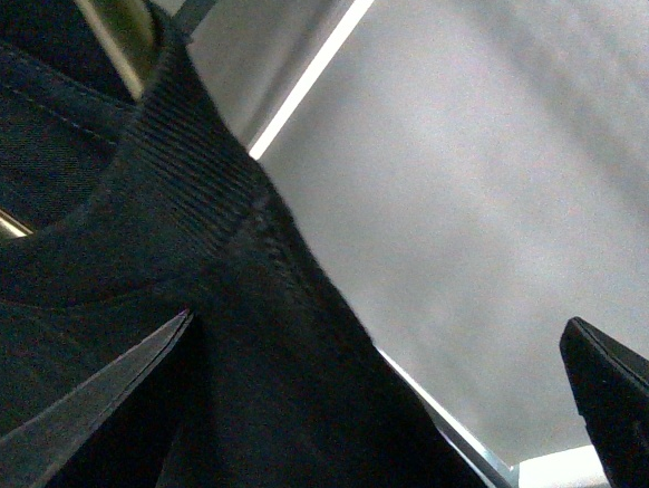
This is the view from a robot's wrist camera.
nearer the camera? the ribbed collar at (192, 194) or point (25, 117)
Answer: The ribbed collar at (192, 194)
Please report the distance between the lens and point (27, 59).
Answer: 9.3 cm
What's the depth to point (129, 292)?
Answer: 9.4 cm
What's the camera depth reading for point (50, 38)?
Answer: 9.5 cm
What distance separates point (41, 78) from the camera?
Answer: 9.3 cm
